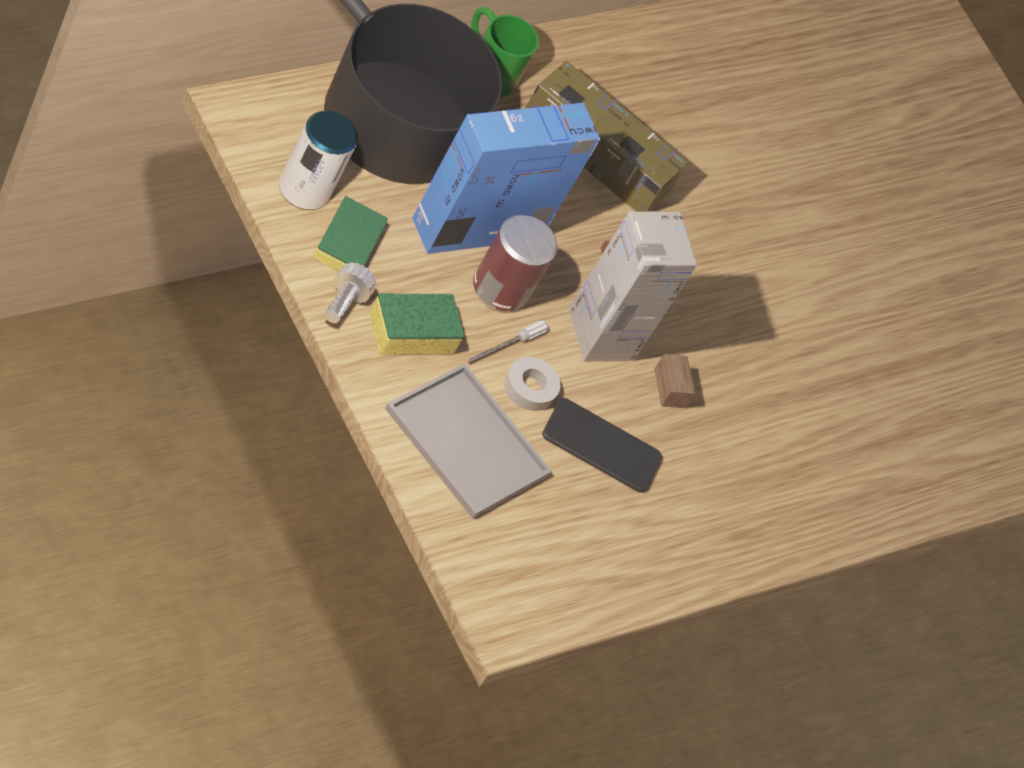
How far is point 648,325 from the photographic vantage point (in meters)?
4.021

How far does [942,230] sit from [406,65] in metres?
0.758

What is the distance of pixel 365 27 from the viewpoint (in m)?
4.120

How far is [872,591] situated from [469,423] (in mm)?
1403

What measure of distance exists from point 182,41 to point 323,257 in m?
0.605

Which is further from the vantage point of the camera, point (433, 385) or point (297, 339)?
point (297, 339)

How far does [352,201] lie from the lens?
4041mm

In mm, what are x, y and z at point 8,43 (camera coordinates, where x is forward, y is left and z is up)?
(5188, 793, 536)

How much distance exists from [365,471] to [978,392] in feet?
3.591

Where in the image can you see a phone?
(602,445)

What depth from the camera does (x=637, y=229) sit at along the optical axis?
392.5 centimetres

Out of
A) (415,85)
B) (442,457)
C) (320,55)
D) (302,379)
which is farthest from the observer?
(302,379)

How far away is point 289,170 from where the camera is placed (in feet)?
13.157

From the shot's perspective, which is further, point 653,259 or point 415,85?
point 415,85

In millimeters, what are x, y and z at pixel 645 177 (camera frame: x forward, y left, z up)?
(4181, -169, 262)

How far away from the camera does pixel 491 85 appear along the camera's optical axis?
4.138m

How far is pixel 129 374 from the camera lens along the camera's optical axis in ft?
16.135

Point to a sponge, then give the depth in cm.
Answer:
(350,235), 401.1 cm

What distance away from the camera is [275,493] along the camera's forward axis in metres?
4.889
